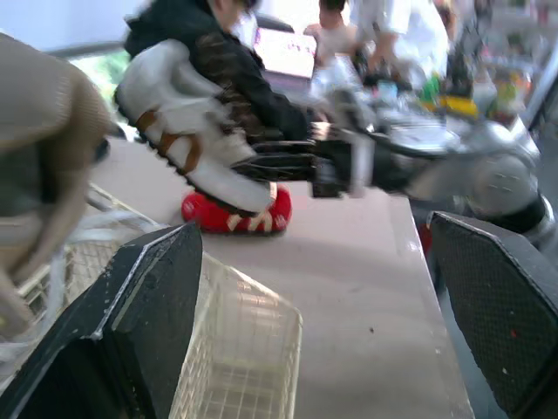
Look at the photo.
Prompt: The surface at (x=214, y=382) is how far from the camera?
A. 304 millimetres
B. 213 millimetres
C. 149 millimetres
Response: A

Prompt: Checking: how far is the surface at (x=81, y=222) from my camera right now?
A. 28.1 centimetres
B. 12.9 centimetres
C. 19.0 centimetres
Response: C

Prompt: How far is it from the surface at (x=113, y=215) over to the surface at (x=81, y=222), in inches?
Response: 0.7 inches.

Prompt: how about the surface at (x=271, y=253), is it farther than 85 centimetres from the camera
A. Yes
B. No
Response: B

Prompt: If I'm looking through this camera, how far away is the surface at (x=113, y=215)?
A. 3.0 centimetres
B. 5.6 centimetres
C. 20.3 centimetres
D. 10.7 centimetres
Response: C

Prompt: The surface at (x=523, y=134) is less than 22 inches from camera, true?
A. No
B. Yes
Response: B

